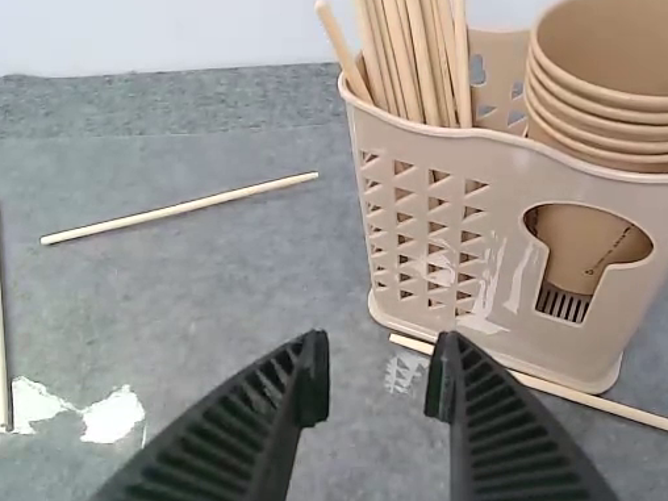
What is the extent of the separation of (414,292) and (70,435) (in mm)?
196

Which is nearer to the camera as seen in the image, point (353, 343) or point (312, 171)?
point (353, 343)

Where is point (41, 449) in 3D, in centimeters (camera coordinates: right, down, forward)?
(-15.1, 10.3, 32.2)

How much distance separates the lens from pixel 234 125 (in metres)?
0.48

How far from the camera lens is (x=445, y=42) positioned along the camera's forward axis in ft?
0.84

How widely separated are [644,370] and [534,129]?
17.2 cm

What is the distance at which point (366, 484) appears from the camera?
289mm

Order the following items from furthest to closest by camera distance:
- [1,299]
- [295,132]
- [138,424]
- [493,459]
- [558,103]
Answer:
[295,132]
[1,299]
[138,424]
[558,103]
[493,459]

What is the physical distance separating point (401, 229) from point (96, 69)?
1.257 ft

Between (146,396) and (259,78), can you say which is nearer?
(146,396)

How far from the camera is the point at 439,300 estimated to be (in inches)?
11.95

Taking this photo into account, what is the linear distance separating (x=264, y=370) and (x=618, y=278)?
17.3cm

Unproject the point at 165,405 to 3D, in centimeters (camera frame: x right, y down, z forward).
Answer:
(-9.1, 8.4, 32.9)

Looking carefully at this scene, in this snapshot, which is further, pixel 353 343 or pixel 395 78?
pixel 353 343

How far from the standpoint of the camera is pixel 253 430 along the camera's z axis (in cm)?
9.9

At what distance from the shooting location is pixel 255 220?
0.41 metres

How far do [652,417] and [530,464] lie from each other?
241 mm

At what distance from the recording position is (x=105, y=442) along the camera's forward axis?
1.051ft

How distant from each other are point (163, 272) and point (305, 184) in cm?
11.3

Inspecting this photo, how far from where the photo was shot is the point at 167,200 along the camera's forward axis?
0.43 metres

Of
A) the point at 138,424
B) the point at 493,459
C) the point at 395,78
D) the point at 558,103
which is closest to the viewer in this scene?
the point at 493,459

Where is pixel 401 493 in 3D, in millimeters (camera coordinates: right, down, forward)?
(32, 116, 284)

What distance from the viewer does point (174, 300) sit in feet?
1.22
